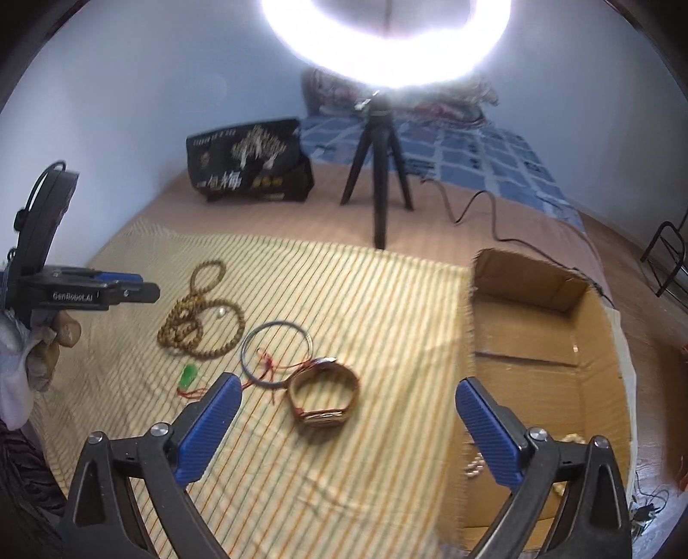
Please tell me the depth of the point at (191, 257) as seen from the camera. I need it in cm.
34.1cm or so.
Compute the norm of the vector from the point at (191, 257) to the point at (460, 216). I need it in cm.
Straight line: 42.9cm.
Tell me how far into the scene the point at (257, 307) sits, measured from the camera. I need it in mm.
Estimated at 281mm.
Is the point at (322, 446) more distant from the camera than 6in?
yes
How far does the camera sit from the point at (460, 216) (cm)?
About 39.6cm.
